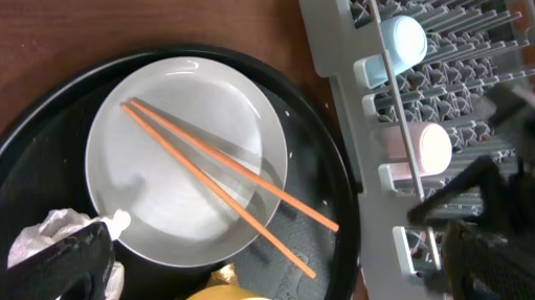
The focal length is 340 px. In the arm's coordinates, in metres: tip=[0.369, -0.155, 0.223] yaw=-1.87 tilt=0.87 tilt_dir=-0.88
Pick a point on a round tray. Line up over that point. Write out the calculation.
Round tray: at (26, 182)
Where the gripper would land: (129, 212)
Gap right in the picture ≈ -0.075 m
Gap up in the picture ≈ 0.022 m
Picture right, in the arm's axes = (cos(yaw), sin(yaw)) = (cos(-1.87), sin(-1.87)) = (-0.295, -0.956)
Picture up, in the arm's axes = (-sin(yaw), cos(yaw)) = (0.956, -0.295)
Move = gap right × picture right + gap up × picture up = -0.075 × (-0.295, -0.956) + 0.022 × (0.956, -0.295) = (0.043, 0.065) m
Target = tip + move = (0.369, -0.155) + (0.043, 0.065) = (0.412, -0.090) m
Distance to move = √(0.043² + 0.065²) = 0.078 m
Lined up already (within 0.02 m)? 0.078 ≥ 0.02, so no
